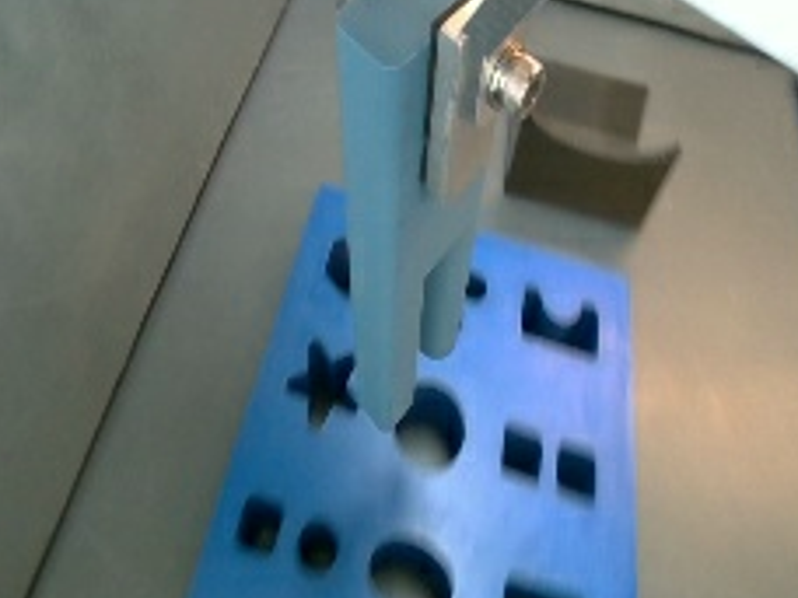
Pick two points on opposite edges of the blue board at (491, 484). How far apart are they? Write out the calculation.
True span ≈ 23.1 cm
Edge pixels: (246, 413), (636, 526)
Apparent span = √((636 − 246)² + (526 − 413)²) = 406 px
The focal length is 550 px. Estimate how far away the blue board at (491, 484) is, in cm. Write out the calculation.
Depth = focal length × true span / apparent span = 550 × 23.1 / 406 = 31.3 cm
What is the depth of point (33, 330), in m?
0.340
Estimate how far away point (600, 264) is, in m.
0.453
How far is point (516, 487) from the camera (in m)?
0.316
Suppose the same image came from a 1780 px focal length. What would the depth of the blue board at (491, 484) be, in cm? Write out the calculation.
Depth = focal length × true span / apparent span = 1780 × 23.1 / 406 = 101.3 cm
